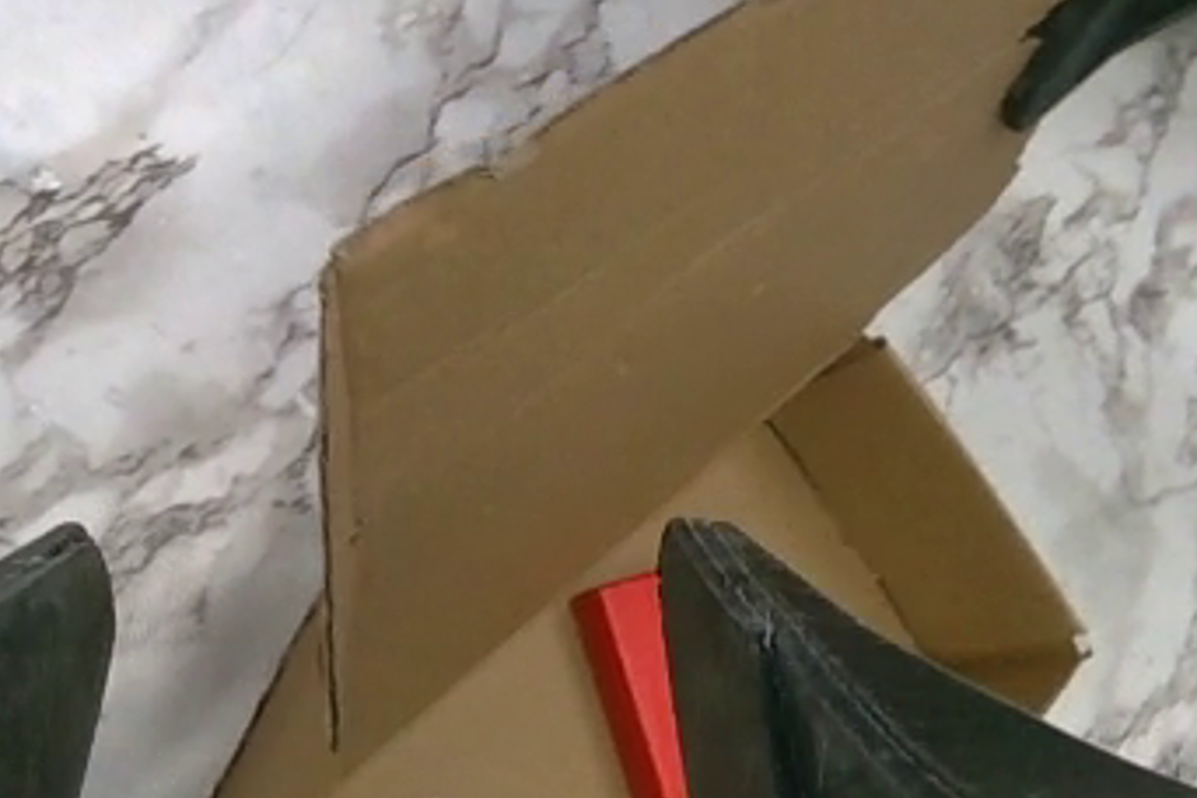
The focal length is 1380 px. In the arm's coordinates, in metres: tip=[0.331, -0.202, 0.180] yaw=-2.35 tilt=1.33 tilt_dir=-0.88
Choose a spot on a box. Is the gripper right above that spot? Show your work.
Box: at (589, 344)
Where the gripper would land: (113, 784)
Error right in the picture ~ 0.041 m
Error up in the picture ~ 0.044 m
Picture right, in the arm's axes = (cos(yaw), sin(yaw)) = (cos(-2.35), sin(-2.35)) = (-0.703, -0.711)
Picture up, in the arm's axes = (-sin(yaw), cos(yaw)) = (0.711, -0.703)
Move = error right * picture right + error up * picture up = 0.041 * (-0.703, -0.711) + 0.044 * (0.711, -0.703) = (0.002, -0.060) m
Goal = tip + move = (0.331, -0.202) + (0.002, -0.060) = (0.333, -0.262) m
Distance to move = sqrt(0.002**2 + (-0.060)**2) = 0.060 m
Lined up (within 0.02 m)? 0.060 >= 0.02, so no
